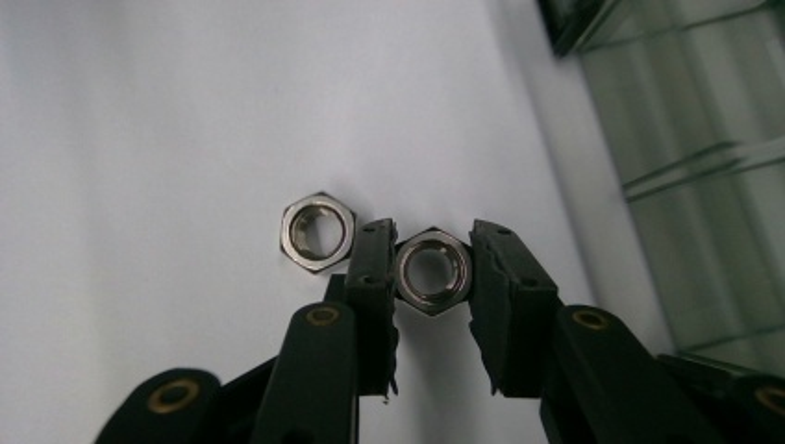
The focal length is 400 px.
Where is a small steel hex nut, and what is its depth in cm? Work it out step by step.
Location: (319, 206)
Edges: (296, 263), (338, 200)
Span in pixels = √((338 - 296)² + (263 - 200)²) = 76 px
Physical span ≈ 2.1 cm
Distance = focal length · physical span / span in pixels = 400 · 2.1 / 76 = 11.1 cm
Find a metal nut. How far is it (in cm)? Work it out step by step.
Location: (434, 239)
Edges: (415, 235), (451, 307)
Span in pixels = √((451 - 415)² + (307 - 235)²) = 80 px
Physical span ≈ 1.8 cm
Distance = focal length · physical span / span in pixels = 400 · 1.8 / 80 = 9.0 cm
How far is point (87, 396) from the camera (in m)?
0.12
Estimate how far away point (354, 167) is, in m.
0.12
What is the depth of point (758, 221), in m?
0.12
